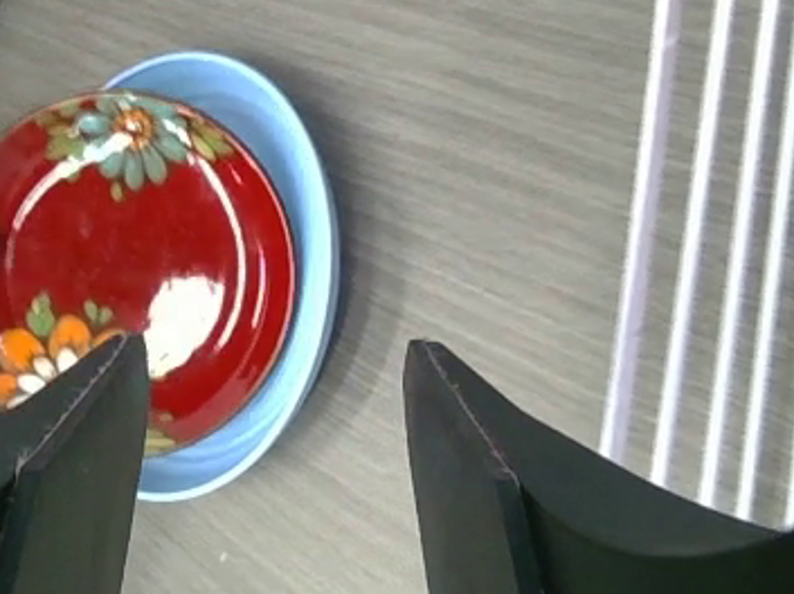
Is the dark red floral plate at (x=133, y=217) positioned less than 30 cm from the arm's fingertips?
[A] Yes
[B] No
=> A
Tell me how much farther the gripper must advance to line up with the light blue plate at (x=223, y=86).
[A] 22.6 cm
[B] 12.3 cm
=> A
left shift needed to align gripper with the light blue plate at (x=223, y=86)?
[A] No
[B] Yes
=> B
